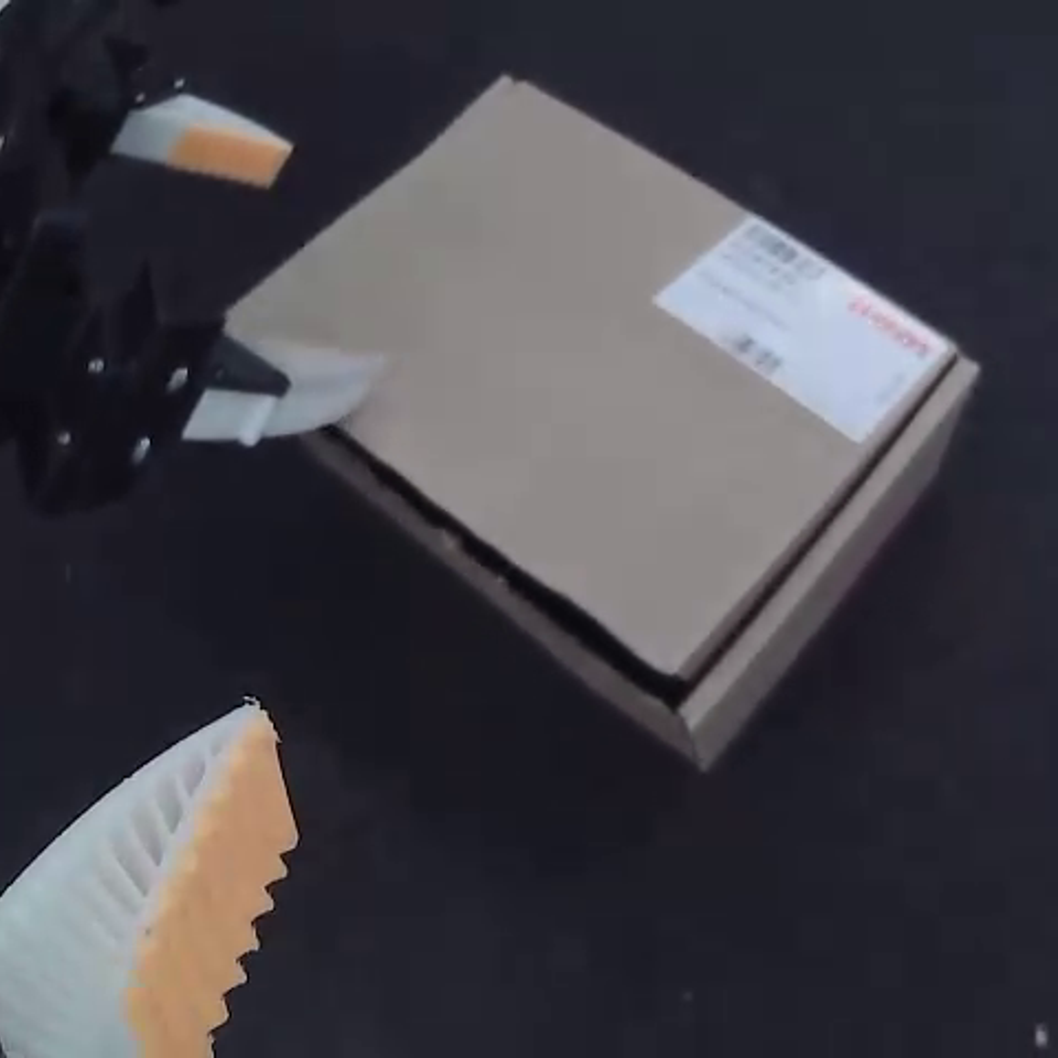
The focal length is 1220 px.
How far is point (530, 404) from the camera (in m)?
0.313
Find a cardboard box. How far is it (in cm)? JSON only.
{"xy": [655, 424], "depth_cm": 30.9}
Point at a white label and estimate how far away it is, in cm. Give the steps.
Pixel: (759, 296)
Endpoints: (706, 256), (906, 394)
Size in the image = sqrt((906 - 706)^2 + (394 - 256)^2) = 243 px
True size: about 6.7 cm
Depth = focal length * true size / size in the image = 1220 * 6.7 / 243 = 33.6 cm
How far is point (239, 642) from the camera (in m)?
0.400
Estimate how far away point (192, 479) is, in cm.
41.9
